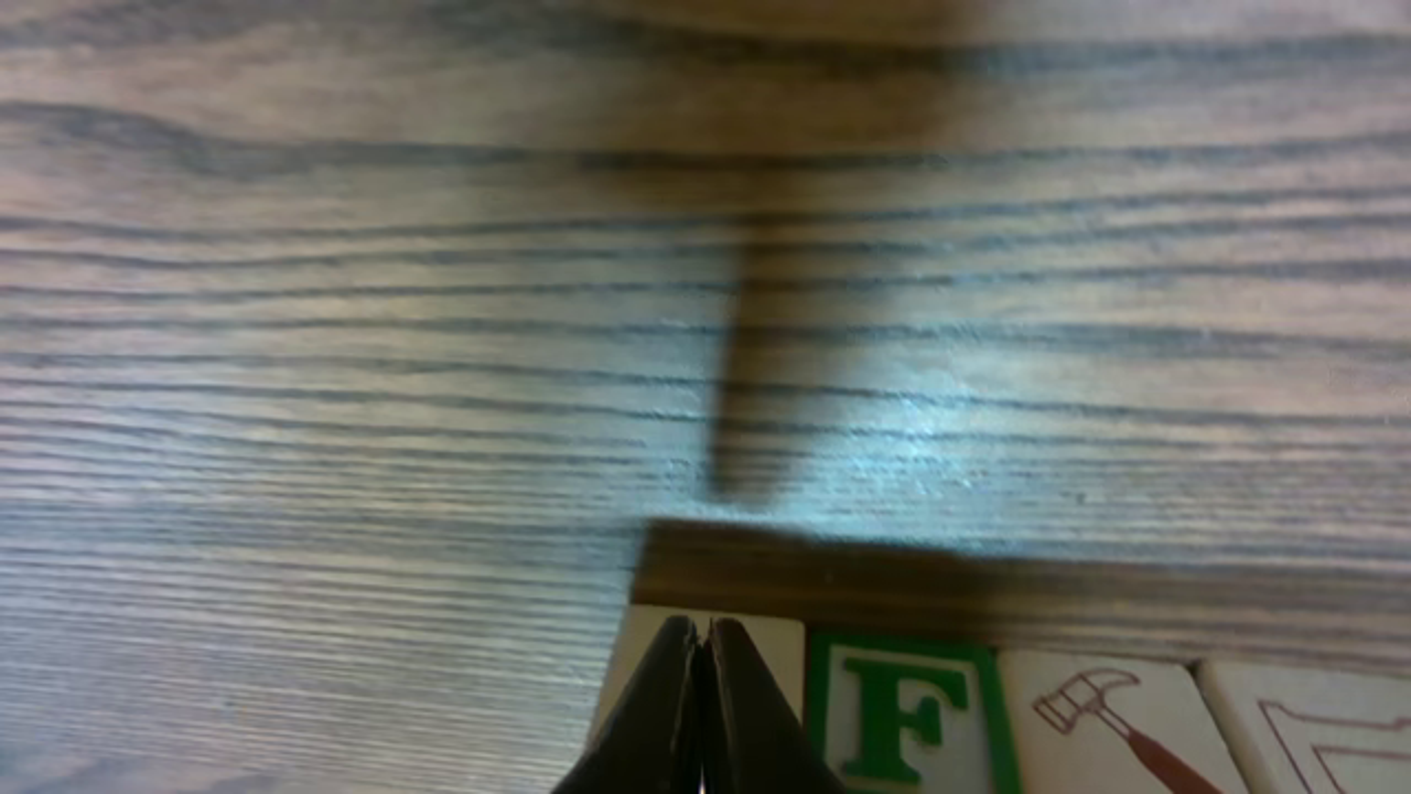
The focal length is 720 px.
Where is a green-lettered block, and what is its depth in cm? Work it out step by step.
Pixel: (909, 720)
Opposite edges: (808, 713), (1006, 713)
Size in the image = 1006 - 808 = 198 px
Physical size: about 2.9 cm
Distance = focal length * physical size / size in the image = 720 * 2.9 / 198 = 10.5 cm
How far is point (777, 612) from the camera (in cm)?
11.8
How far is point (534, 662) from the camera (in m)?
0.136
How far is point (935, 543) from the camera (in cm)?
10.5
